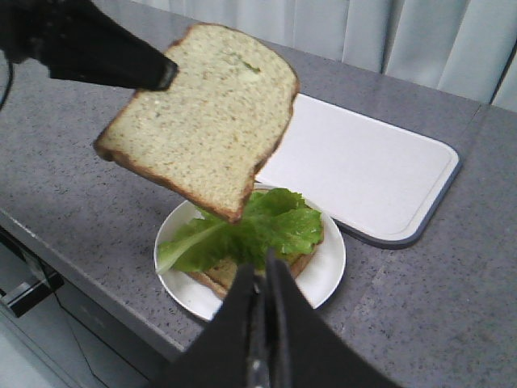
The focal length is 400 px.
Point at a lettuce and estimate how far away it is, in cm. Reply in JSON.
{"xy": [277, 221], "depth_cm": 38.1}
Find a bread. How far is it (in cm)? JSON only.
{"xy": [199, 137], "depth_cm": 28.2}
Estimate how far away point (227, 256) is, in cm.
36.9
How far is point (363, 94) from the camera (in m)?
0.696
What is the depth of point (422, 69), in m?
0.730
